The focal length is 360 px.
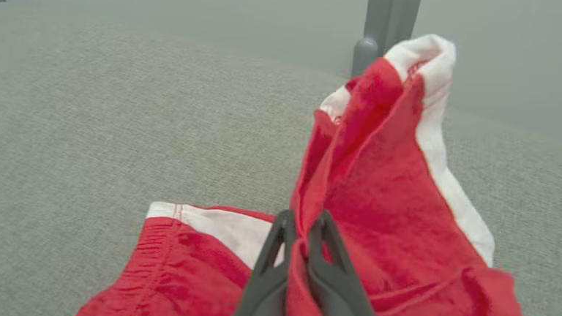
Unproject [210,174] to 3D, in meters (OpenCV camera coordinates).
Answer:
(-0.051, 0.012, 0.263)

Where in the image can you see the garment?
[399,222]

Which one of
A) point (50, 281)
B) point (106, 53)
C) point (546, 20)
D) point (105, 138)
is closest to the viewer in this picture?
point (50, 281)

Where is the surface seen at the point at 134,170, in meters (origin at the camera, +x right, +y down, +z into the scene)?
(-0.107, 0.010, 0.267)

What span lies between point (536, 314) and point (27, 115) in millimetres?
400

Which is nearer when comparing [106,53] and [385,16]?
[106,53]

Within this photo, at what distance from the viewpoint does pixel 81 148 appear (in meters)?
0.285

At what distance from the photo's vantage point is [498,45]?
0.512 metres

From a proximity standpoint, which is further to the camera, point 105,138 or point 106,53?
point 106,53

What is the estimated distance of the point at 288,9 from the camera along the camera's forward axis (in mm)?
637

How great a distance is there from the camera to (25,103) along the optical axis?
0.324m

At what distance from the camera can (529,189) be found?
10.08 inches

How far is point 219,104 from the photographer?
31.9cm

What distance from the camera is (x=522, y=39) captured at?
1.611 ft

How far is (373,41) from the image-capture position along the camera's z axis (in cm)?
60.6

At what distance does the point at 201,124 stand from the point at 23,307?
0.172m

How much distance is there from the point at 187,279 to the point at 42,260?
125 mm

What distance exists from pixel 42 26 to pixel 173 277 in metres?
0.400
